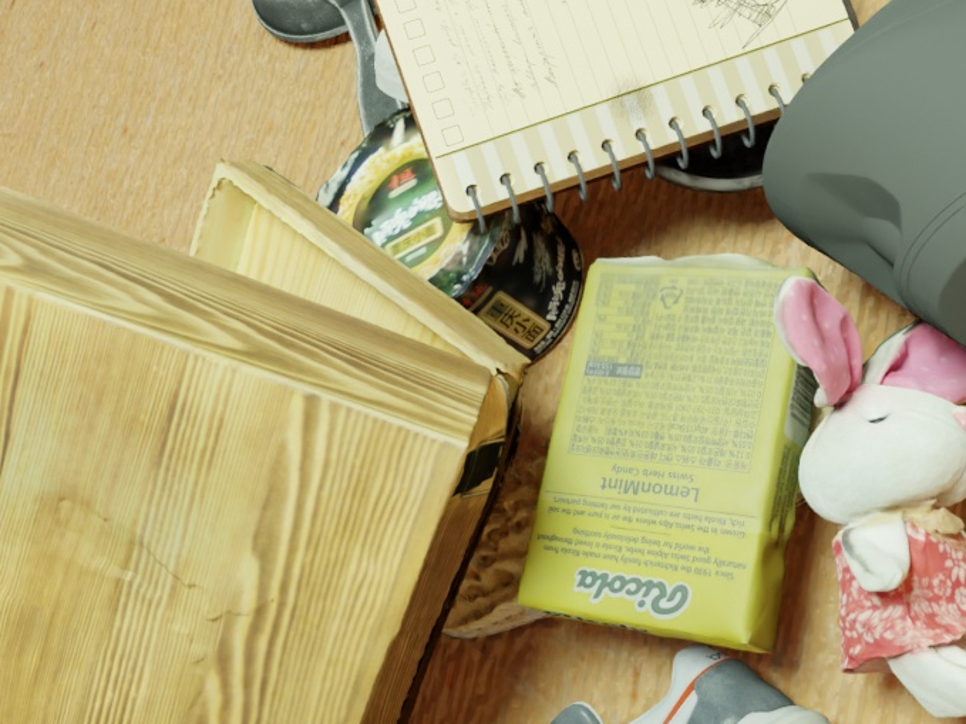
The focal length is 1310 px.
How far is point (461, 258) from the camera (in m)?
0.69
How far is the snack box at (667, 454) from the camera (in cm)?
61.8
